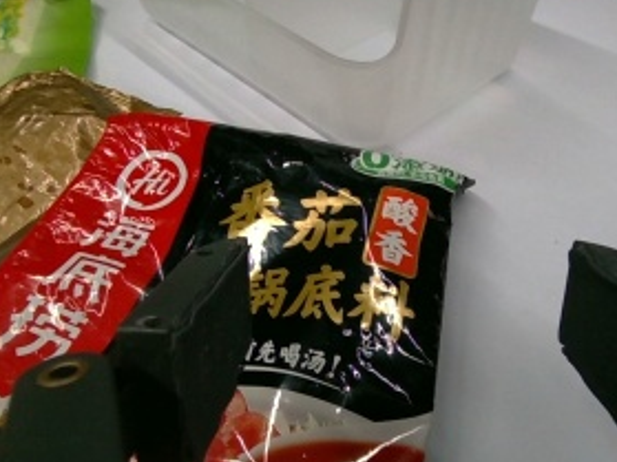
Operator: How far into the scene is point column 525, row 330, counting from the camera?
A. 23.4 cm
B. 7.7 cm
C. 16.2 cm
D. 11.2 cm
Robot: C.
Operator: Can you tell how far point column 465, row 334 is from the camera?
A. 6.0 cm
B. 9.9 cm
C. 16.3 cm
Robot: C.
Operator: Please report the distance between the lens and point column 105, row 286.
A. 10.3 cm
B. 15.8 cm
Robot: B.
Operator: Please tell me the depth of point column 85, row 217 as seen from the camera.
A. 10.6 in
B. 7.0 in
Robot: B.
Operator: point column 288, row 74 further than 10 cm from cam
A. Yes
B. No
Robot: A.
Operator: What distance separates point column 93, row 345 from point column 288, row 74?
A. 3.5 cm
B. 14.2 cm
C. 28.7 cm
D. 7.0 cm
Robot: B.
